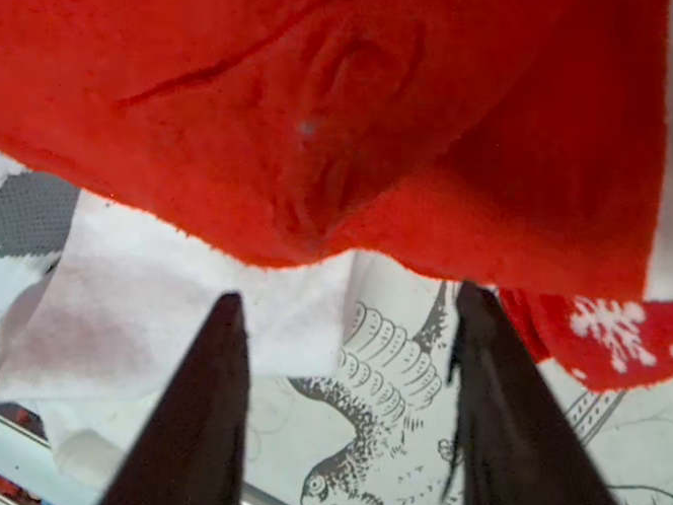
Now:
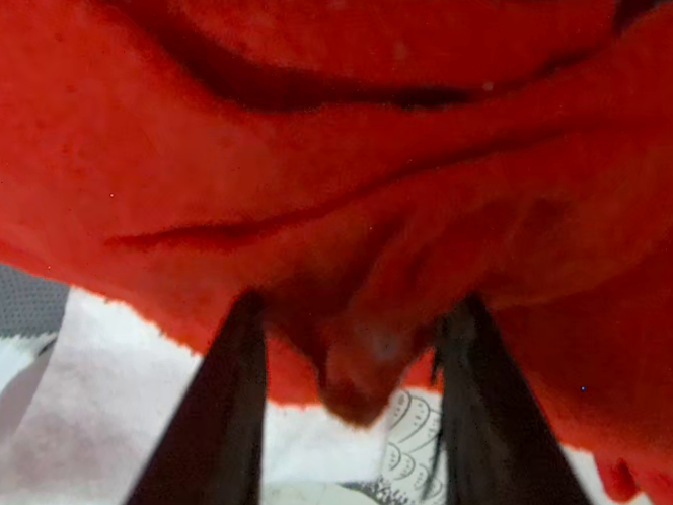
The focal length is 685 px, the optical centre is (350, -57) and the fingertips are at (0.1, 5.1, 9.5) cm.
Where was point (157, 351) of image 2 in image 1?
[149, 255]
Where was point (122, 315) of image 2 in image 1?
[120, 221]
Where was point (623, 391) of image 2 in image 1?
[506, 213]
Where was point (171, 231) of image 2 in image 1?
[166, 83]
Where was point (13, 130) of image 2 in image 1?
[51, 9]
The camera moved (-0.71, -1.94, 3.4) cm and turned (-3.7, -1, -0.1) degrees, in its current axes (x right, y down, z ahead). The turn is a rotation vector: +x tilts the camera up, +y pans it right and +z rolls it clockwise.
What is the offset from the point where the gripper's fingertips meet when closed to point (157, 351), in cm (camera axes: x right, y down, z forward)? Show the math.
Same point in image 1: (149, 255)
Lens distortion: small
Without the rotation = (149, 255) rotated by (3.7, 1, 0.1) degrees = (167, 201)
Parallax in y = 201 - 351 = -150 px
Pixels from centre = 201 - (-57) = 258 px
Depth = (focal length * move down - pixels from centre * move ahead) / parallax = (685 * (-1.94) - 258 * 3.4) / (-150) = (-1328.9 - 877.2) / (-150) = -2206.1 / (-150) = 14.7 cm
Right of the camera ~ -4.1 cm
Down from the camera ~ 8.2 cm
Offset = (right, down, depth) - fingertips = (-4.1, 8.2, 14.7) - (0.1, 5.1, 9.5) = (-4.2, 3.1, 5.2) cm
If I closed now, would that point be between the fingertips? no
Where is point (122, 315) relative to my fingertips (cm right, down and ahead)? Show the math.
Same point in image 1: (120, 221)
Lens distortion: small
Without the rotation = (120, 221) rotated by (3.7, 1, 0.1) degrees = (138, 169)
Parallax in y = 169 - 315 = -146 px
Pixels from centre = 169 - (-57) = 226 px
Depth = (focal length * move down - pixels from centre * move ahead) / parallax = (685 * (-1.94) - 226 * 3.4) / (-146) = (-1328.9 - 768.4) / (-146) = -2097.3 / (-146) = 14.4 cm
Right of the camera ~ -4.8 cm
Down from the camera ~ 7.3 cm
Offset = (right, down, depth) - fingertips = (-4.8, 7.3, 14.4) - (0.1, 5.1, 9.5) = (-4.9, 2.2, 4.9) cm
If I closed now, would that point be between the fingertips? no
